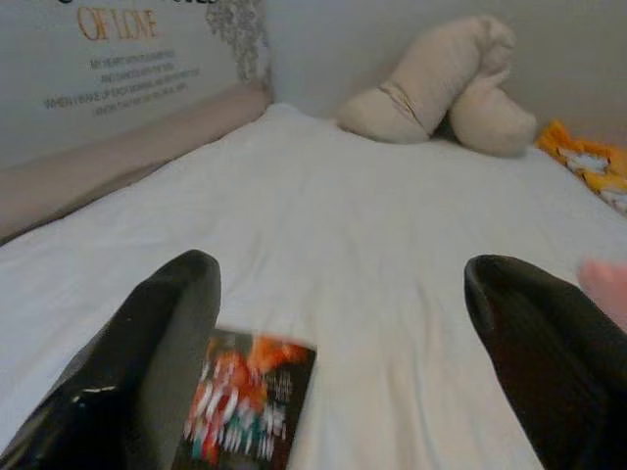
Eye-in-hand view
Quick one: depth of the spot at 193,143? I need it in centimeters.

Somewhere near 79.1 cm.

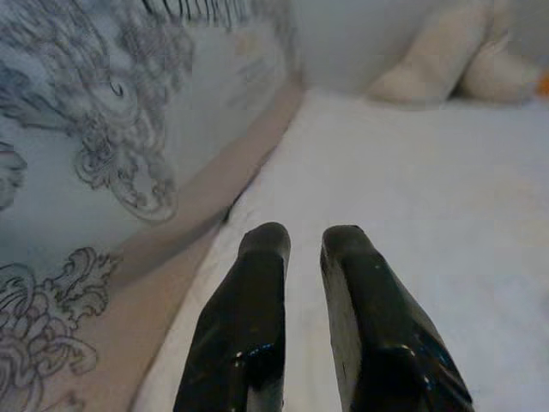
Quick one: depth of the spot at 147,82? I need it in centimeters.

Somewhere near 37.3 cm.

